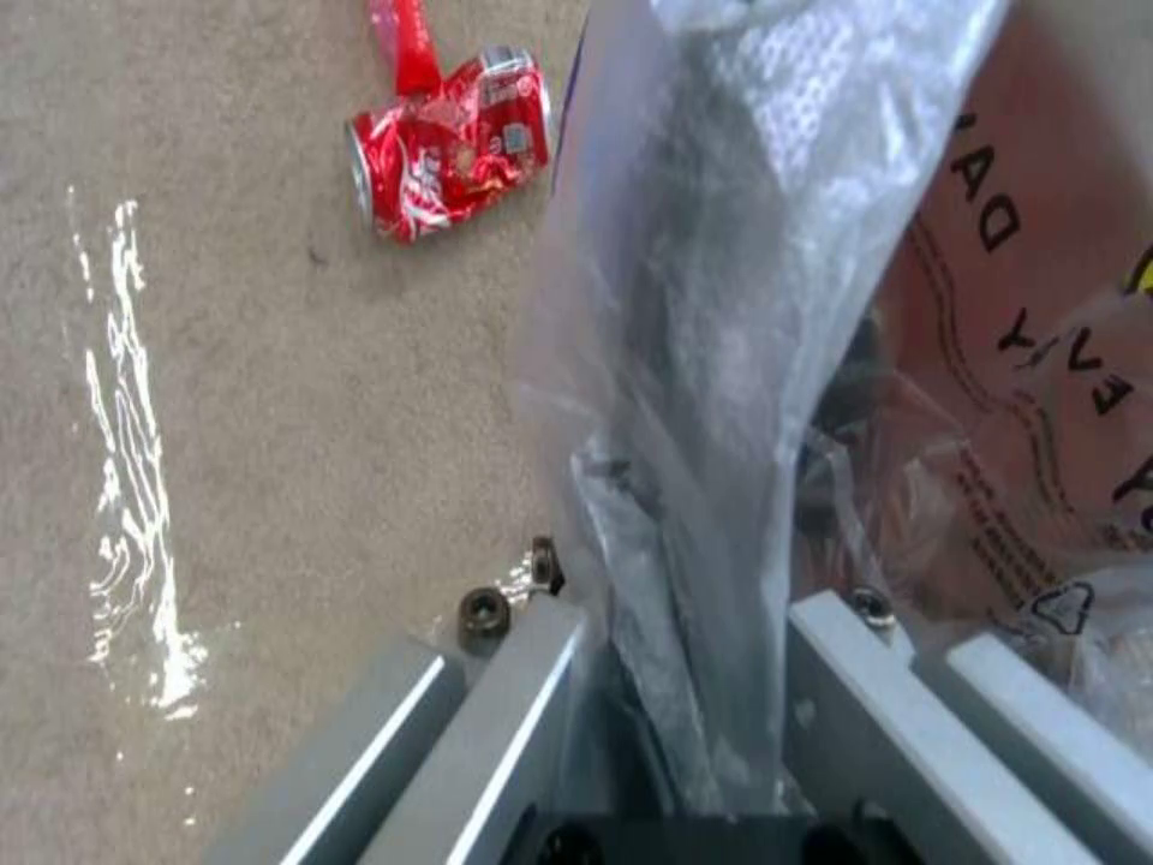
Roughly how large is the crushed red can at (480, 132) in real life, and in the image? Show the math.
True size: about 13.4 cm
Opposite edges: (357, 195), (548, 98)
Size in the image = sqrt((548 - 357)^2 + (195 - 98)^2) = 214 px
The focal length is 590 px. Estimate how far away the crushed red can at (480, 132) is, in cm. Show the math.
Distance = focal length * true size / size in the image = 590 * 13.4 / 214 = 36.9 cm
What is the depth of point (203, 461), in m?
0.348
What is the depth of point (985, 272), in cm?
15.1
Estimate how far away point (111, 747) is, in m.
0.329
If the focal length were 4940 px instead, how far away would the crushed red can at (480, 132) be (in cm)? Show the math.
Distance = focal length * true size / size in the image = 4940 * 13.4 / 214 = 309.3 cm
